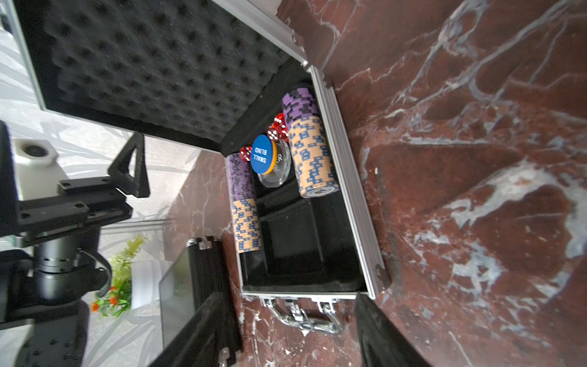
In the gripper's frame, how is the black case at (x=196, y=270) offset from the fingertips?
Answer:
6.4 in left, 8.0 in down, 8.0 in forward
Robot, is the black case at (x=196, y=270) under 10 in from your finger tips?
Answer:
no
